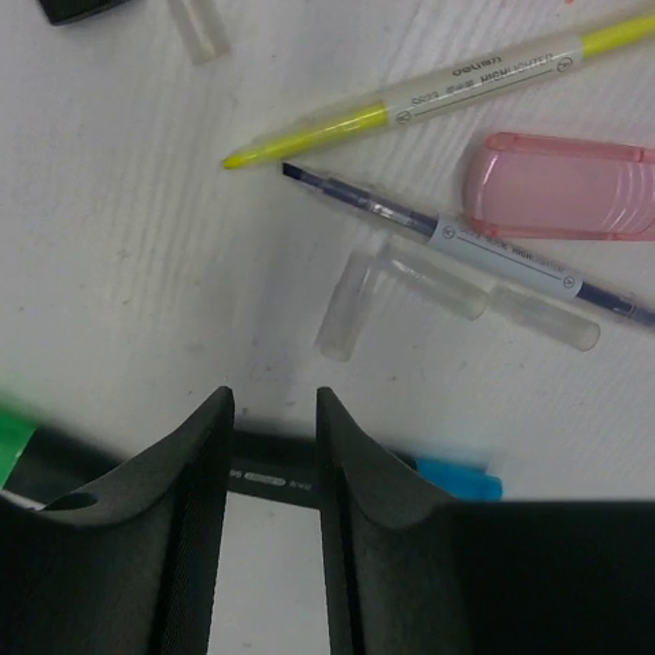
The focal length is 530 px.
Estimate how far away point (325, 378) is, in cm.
18.0
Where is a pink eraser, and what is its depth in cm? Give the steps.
Position in the image: (590, 188)
Edge pixels: (592, 239), (595, 142)
Apparent size = sqrt((595 - 592)^2 + (239 - 142)^2) = 97 px
Physical size ≈ 2.5 cm
Distance from the camera = focal length * physical size / apparent size = 530 * 2.5 / 97 = 13.7 cm
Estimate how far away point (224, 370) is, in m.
0.179
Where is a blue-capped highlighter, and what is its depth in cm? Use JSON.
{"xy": [453, 476], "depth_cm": 18.7}
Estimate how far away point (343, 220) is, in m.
0.154
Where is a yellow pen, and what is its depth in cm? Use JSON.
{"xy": [453, 82], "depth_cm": 13.4}
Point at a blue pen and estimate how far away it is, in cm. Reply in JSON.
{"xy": [494, 254], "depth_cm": 15.3}
